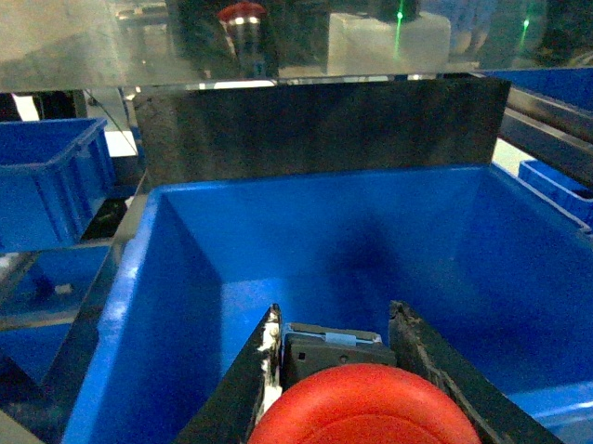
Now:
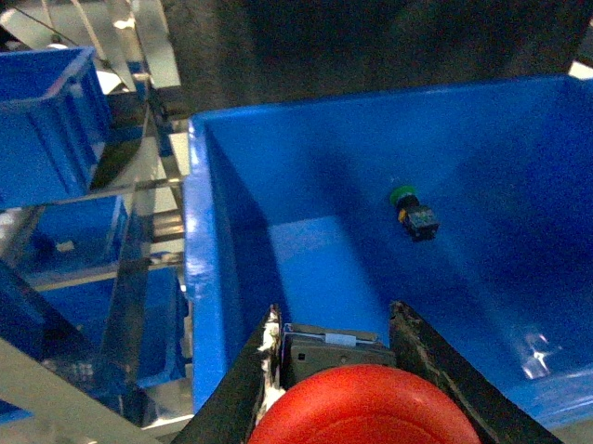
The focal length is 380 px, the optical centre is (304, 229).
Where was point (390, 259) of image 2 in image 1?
[324, 320]
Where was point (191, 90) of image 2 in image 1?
[155, 169]
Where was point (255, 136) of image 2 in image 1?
[207, 206]
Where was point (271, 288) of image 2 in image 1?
[212, 339]
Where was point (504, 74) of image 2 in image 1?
[430, 163]
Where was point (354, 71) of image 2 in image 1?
[294, 156]
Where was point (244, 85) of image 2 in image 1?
[200, 165]
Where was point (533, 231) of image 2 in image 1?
[461, 302]
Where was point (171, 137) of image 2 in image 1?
hidden
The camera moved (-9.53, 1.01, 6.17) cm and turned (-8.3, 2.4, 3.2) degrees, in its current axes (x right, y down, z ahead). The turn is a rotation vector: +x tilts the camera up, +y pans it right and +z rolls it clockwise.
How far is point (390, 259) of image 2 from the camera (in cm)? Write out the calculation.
Same point in image 1: (324, 320)
Lens distortion: small
With the camera's turn undone = (324, 320) rotated by (8.3, -2.4, -3.2) degrees = (311, 263)
Parallax in x = 311 - 390 = -79 px
Pixels from centre = 311 - 304 = 7 px
Depth = (focal length * move right - pixels from centre * move ahead) / parallax = (380 * (-9.53) - 7 * 6.17) / (-79) = (-3621.4 - 43.19) / (-79) = -3664.59 / (-79) = 46.4 cm
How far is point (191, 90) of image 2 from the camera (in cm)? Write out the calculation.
Same point in image 1: (155, 169)
Lens distortion: small
With the camera's turn undone = (155, 169) rotated by (8.3, -2.4, -3.2) degrees = (126, 119)
Parallax in x = 126 - 191 = -65 px
Pixels from centre = 126 - 304 = -178 px
Depth = (focal length * move right - pixels from centre * move ahead) / parallax = (380 * (-9.53) - (-178) * 6.17) / (-65) = (-3621.4 - (-1098.26)) / (-65) = -2523.14 / (-65) = 38.8 cm
